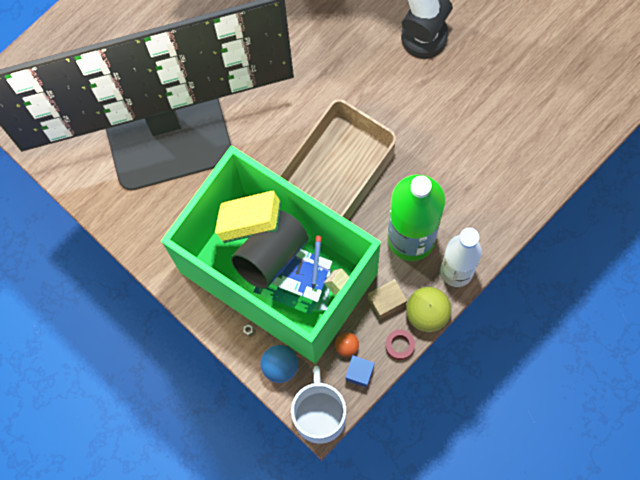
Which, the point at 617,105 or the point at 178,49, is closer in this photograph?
the point at 178,49

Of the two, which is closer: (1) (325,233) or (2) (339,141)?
(1) (325,233)

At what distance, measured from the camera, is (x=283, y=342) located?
2089mm

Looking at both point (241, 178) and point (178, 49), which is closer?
point (178, 49)

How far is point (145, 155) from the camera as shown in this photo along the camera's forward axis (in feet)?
7.150

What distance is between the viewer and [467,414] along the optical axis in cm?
264.5

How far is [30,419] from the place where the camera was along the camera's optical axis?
105.01 inches

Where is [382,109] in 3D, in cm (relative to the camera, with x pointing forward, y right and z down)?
(220.2, 11.8, -24.6)

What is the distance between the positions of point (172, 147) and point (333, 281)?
16.99 inches

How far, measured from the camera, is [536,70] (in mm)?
2215

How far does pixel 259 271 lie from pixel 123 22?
620 millimetres

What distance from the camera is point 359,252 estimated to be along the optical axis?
2018 millimetres

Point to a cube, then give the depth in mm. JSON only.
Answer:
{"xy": [336, 281], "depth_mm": 1992}

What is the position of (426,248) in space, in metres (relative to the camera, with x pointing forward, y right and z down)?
(2.060, 0.188, 0.015)

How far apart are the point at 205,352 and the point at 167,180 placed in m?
0.646

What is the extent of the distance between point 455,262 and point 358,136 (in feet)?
1.161

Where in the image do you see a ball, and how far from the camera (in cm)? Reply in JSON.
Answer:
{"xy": [279, 363], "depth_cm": 201.2}

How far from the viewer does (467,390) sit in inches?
104.68

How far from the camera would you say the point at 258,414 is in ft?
8.716
